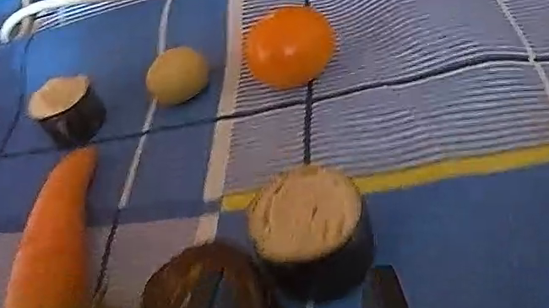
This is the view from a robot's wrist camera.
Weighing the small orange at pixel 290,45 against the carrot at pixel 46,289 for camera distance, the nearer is the carrot.
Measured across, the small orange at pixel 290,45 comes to 3.8 cm.
